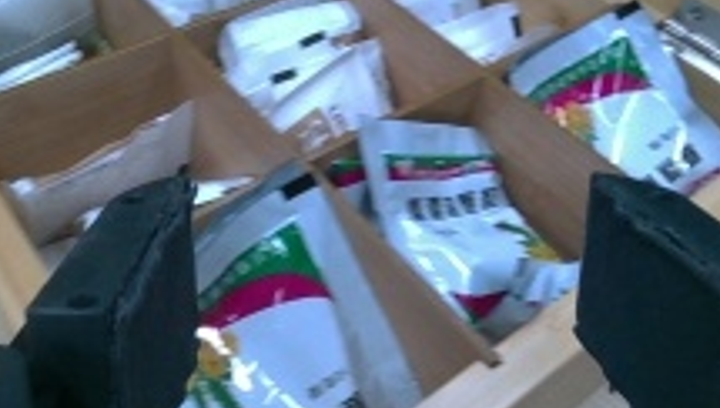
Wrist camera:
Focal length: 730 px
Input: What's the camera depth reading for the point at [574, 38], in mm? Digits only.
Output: 242
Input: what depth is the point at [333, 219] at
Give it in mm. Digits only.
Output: 185
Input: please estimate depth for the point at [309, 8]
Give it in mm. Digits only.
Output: 250
